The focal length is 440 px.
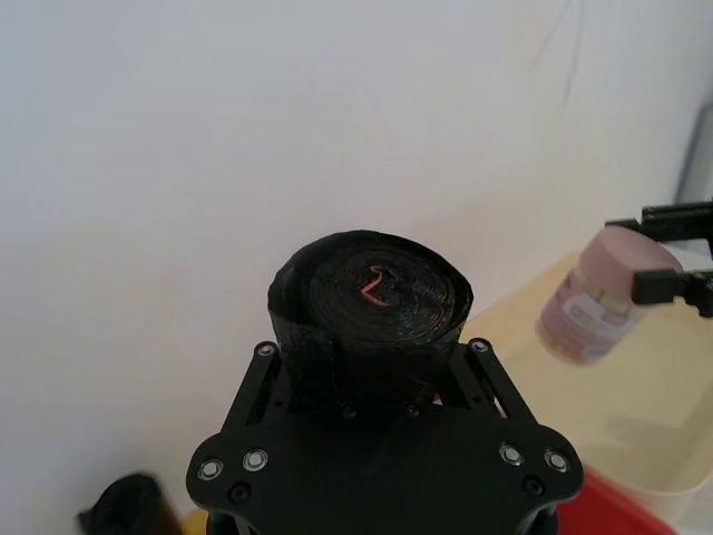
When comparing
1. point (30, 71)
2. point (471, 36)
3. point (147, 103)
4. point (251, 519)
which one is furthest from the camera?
point (471, 36)

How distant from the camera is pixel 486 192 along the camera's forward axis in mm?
449

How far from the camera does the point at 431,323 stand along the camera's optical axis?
115 mm

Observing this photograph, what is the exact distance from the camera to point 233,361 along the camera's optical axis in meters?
0.315

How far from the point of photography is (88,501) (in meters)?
0.272

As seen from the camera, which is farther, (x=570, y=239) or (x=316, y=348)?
(x=570, y=239)

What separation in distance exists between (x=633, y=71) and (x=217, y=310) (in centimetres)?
60.1

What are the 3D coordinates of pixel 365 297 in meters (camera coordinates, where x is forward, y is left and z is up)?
(0.119, -0.003, -0.008)

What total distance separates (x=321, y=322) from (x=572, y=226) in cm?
57.9

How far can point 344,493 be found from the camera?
98 mm

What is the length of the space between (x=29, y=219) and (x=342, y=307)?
0.183 metres

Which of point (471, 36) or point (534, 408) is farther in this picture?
point (534, 408)

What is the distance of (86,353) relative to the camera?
24.4 cm

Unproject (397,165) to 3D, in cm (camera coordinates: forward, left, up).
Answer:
(36.0, -3.4, 8.5)

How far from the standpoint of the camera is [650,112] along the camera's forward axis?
0.641 metres

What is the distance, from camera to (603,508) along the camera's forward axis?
0.329m

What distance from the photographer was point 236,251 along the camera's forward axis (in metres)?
0.289

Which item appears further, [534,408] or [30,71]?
[534,408]

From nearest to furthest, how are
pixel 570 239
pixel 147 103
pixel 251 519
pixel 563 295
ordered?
1. pixel 251 519
2. pixel 147 103
3. pixel 563 295
4. pixel 570 239

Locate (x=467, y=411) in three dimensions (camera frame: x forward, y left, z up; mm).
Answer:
(118, -30, -39)

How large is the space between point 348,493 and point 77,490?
0.250 metres

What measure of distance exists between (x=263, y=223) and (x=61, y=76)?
0.134 metres

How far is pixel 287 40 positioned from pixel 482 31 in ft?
0.631
